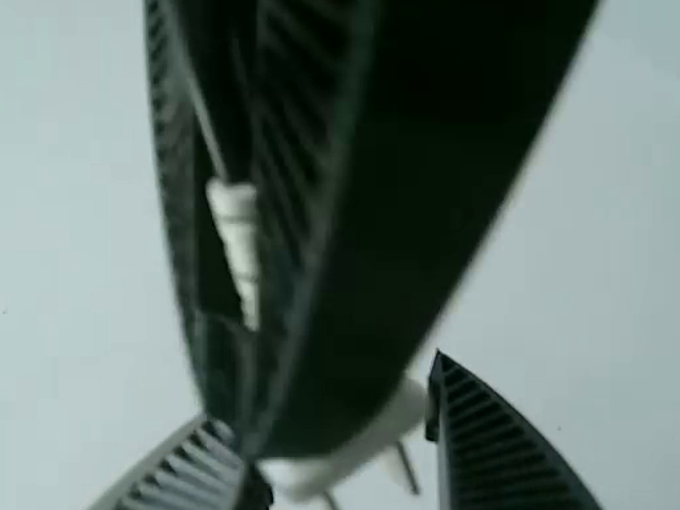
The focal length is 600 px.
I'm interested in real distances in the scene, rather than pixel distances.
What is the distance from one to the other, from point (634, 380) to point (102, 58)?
0.617 metres

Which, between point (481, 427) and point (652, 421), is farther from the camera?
point (652, 421)

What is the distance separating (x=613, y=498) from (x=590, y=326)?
0.492 ft

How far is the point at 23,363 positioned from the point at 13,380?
16 mm

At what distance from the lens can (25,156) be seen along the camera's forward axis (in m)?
0.600

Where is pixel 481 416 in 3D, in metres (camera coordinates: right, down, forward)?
(0.026, 0.030, 0.110)

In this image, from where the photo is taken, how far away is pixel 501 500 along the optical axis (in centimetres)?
8.9

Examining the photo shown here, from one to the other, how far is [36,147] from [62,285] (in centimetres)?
15.2

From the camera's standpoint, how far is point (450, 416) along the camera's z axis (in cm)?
11.2

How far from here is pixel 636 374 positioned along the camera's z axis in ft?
1.752

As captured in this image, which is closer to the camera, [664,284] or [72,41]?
[664,284]

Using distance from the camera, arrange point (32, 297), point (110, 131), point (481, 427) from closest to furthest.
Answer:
point (481, 427) < point (32, 297) < point (110, 131)

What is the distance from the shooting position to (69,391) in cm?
51.1

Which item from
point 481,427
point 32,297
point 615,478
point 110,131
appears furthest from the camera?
point 110,131

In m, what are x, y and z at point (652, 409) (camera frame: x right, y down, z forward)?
(0.275, 0.137, 0.520)

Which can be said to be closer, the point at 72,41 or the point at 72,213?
the point at 72,213

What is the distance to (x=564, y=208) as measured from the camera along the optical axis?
1.989 feet

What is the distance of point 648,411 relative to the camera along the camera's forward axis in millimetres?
519

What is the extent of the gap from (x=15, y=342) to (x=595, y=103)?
63.1 centimetres

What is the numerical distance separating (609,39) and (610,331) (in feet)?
1.159

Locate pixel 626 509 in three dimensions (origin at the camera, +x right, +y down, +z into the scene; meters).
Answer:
(0.236, 0.209, 0.484)

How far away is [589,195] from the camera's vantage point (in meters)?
0.614

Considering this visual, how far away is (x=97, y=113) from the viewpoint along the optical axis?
0.623m
